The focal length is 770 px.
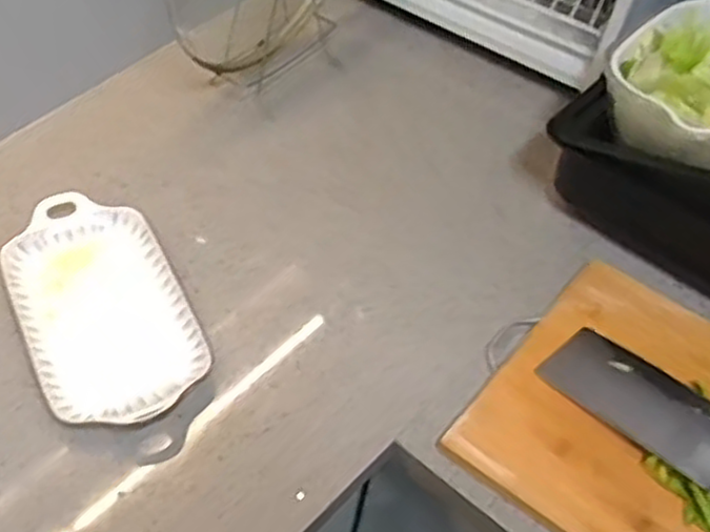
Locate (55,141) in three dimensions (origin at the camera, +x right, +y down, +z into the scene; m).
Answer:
(-0.361, -0.149, 0.909)

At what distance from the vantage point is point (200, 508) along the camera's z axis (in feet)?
2.080

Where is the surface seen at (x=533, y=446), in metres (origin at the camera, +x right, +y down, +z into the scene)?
(0.158, 0.163, 0.696)

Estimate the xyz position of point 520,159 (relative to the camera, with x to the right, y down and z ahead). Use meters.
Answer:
(0.198, -0.127, 0.996)

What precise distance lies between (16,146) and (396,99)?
0.484 meters

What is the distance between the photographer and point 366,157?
0.997 m

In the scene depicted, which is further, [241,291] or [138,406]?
[241,291]

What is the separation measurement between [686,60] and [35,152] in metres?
0.690

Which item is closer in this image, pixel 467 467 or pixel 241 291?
pixel 467 467

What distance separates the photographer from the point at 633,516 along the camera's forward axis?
0.663m

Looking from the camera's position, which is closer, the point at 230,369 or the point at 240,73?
the point at 230,369

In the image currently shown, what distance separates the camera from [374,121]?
102.6cm

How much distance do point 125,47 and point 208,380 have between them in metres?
0.643

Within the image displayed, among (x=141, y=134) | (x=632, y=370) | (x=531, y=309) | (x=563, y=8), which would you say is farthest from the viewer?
(x=563, y=8)

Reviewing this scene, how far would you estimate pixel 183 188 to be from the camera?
0.873 metres

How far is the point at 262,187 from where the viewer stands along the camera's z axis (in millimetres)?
900

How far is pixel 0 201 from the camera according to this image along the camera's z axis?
83.5cm

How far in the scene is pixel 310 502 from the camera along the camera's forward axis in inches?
25.65

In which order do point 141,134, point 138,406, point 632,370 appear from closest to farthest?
point 138,406 → point 632,370 → point 141,134

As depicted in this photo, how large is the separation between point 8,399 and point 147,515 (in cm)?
18.0

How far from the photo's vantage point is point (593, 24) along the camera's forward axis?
3.329 feet

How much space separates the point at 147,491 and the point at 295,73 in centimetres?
60.2

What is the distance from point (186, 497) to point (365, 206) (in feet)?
1.397
